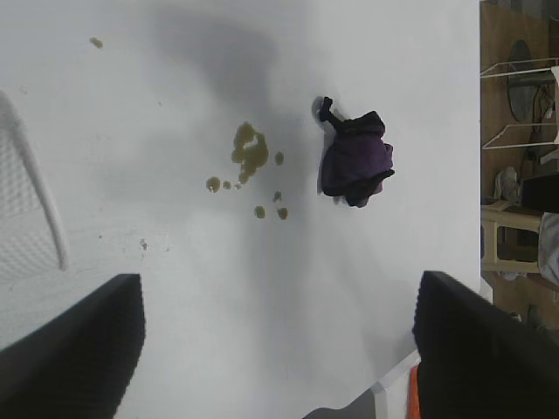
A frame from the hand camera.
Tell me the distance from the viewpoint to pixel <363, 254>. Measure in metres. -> 0.462
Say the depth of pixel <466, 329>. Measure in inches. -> 3.8
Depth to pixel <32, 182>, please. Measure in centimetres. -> 23.8
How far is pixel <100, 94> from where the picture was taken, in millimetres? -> 259
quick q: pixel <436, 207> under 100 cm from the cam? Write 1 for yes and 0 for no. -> 1
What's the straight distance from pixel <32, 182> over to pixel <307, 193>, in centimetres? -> 21.5
